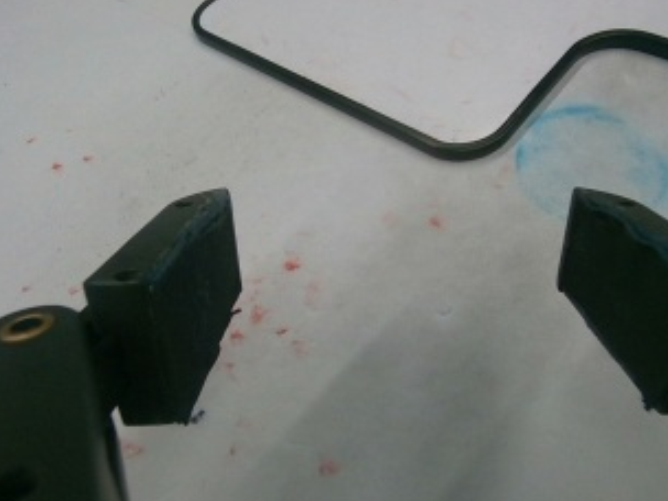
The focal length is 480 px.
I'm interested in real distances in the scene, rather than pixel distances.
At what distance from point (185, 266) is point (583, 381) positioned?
96 millimetres

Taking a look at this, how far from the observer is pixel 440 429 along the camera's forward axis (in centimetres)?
11.5

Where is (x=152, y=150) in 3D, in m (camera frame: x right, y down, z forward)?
(-0.069, -0.038, 0.188)

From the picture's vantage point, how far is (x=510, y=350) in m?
0.121

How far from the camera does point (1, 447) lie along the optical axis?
0.185ft

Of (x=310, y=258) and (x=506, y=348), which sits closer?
(x=506, y=348)

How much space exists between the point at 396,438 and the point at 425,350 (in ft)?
0.077

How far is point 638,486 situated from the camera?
9.9cm

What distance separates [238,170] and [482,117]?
0.087m

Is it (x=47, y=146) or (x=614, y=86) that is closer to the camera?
(x=614, y=86)

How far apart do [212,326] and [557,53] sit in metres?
0.153

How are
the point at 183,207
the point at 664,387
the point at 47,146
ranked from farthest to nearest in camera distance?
the point at 47,146 > the point at 183,207 > the point at 664,387

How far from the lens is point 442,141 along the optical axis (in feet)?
0.514

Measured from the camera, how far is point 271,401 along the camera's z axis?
0.128 metres

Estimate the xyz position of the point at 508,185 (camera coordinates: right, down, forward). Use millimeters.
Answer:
(55, -21, 147)

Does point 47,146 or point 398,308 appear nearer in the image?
point 398,308

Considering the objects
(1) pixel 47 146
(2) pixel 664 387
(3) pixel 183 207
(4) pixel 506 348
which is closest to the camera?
(2) pixel 664 387

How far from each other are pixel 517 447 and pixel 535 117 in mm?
107

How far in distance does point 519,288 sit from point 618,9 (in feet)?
0.408

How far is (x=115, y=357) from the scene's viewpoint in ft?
0.254

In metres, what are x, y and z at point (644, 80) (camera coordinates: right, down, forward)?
(0.108, -0.059, 0.156)

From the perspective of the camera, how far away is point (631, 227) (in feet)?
0.264

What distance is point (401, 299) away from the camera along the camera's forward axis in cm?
13.5
